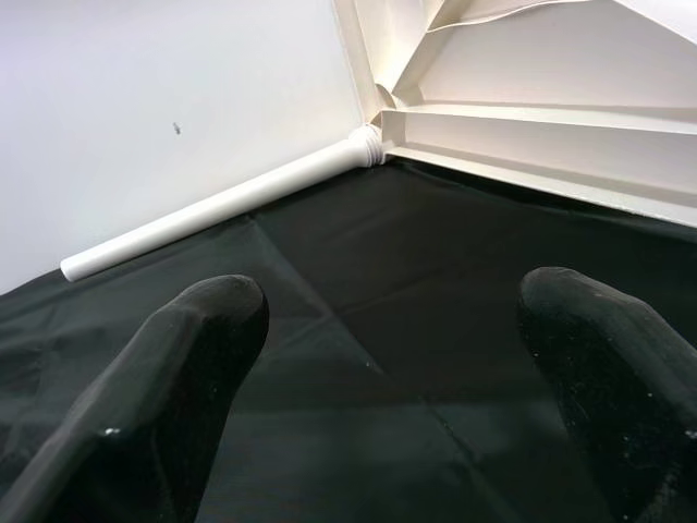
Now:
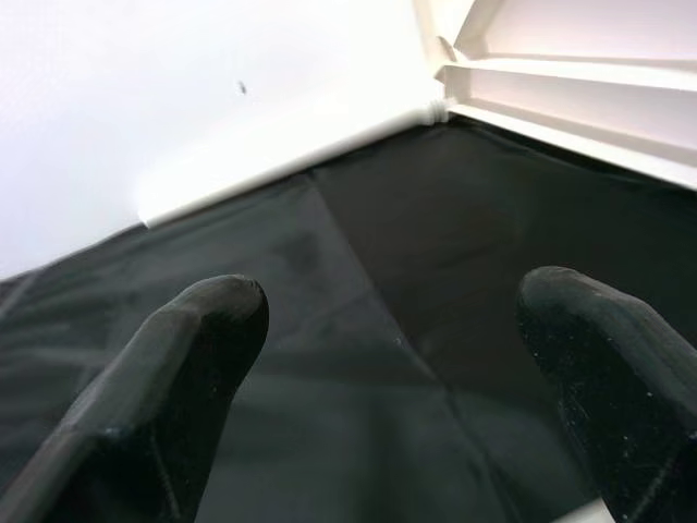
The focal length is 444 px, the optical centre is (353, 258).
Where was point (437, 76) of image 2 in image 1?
[374, 122]
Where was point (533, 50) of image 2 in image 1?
[463, 96]
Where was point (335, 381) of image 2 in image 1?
[307, 406]
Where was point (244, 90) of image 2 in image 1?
[178, 131]
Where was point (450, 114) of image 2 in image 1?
[387, 157]
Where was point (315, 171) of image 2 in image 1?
[254, 213]
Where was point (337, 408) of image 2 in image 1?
[311, 431]
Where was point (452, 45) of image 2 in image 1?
[390, 92]
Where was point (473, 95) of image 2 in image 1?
[407, 139]
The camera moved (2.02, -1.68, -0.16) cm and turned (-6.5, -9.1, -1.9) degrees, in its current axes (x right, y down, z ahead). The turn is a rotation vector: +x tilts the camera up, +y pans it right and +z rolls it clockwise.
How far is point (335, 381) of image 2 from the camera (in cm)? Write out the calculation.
In image 1: (307, 406)
Lens distortion: small
With the camera's turn undone = (307, 406) rotated by (6.5, 9.1, 1.9) degrees = (374, 351)
Disparity in x = 374 - 335 = 39 px
Pixels from centre = 374 - 353 = 21 px
Depth = (focal length * move right - pixels from centre * move ahead) / disparity = (444 * 2.02 - 21 * (-0.16)) / 39 = (896.88 - (-3.36)) / 39 = 900.24 / 39 = 23.1 cm
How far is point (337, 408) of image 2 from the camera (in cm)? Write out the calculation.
In image 1: (311, 431)
Lens distortion: small
With the camera's turn undone = (311, 431) rotated by (6.5, 9.1, 1.9) degrees = (377, 374)
Disparity in x = 377 - 337 = 40 px
Pixels from centre = 377 - 353 = 24 px
Depth = (focal length * move right - pixels from centre * move ahead) / disparity = (444 * 2.02 - 24 * (-0.16)) / 40 = (896.88 - (-3.84)) / 40 = 900.72 / 40 = 22.5 cm
